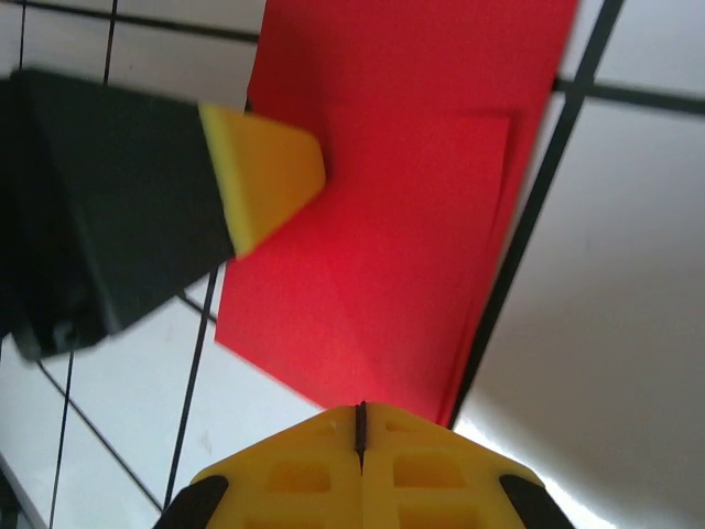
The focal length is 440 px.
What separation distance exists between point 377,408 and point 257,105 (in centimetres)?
10.8

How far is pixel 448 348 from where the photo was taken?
0.112 meters

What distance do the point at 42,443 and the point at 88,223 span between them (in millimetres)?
255

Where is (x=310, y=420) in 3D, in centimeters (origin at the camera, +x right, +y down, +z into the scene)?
(-0.8, 2.8, 8.2)

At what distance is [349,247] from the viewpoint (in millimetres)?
128

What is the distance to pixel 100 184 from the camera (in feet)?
0.299

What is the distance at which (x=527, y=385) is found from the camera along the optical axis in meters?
0.102

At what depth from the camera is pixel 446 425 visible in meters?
0.114

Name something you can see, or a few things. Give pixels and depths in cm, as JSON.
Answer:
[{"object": "sheet", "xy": [386, 220], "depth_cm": 12.1}]

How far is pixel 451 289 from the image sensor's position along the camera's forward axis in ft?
0.364

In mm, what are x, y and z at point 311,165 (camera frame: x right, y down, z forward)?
(-11, -29, 121)

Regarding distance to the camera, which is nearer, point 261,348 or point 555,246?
point 555,246

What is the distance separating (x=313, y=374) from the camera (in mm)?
139

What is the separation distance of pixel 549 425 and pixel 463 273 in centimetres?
4.0

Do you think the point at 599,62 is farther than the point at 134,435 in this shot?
No

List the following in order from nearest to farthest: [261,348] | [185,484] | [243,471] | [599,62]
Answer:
[243,471]
[599,62]
[261,348]
[185,484]

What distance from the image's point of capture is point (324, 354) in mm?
136

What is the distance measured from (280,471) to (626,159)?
0.089m
